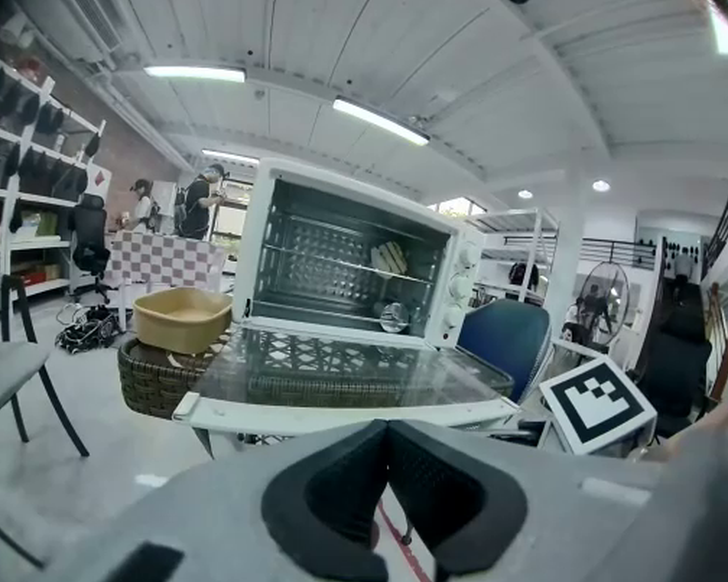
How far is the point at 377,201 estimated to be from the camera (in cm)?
33.9

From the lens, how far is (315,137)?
3437 millimetres

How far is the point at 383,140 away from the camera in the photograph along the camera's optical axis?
3.146 meters

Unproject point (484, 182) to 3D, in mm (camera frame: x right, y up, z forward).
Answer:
(1912, 1813, 3076)

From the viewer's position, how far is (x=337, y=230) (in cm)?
56.6

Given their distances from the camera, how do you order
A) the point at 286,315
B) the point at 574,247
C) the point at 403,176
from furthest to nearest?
the point at 403,176
the point at 574,247
the point at 286,315

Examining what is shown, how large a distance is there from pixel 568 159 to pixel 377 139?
2.723m

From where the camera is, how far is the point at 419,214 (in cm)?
35.9

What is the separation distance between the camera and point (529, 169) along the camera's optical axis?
7.657 ft

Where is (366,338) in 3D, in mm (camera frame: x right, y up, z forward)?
(3, -80, 360)

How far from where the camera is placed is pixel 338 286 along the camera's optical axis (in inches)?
23.17

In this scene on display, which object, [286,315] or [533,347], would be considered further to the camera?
[533,347]

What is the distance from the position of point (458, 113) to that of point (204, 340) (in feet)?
10.298

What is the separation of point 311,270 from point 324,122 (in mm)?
3511

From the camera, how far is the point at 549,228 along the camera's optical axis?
6.684ft

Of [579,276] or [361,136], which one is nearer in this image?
[361,136]

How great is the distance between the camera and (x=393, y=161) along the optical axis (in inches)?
145.91

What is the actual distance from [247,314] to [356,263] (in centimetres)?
33.6

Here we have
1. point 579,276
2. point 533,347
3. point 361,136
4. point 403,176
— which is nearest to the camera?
point 533,347

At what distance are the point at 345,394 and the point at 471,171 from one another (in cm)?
381.0

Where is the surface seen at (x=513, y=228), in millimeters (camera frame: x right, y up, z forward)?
(1999, 888, 2530)

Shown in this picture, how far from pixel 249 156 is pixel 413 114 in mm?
3250

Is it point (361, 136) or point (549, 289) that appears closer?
point (549, 289)
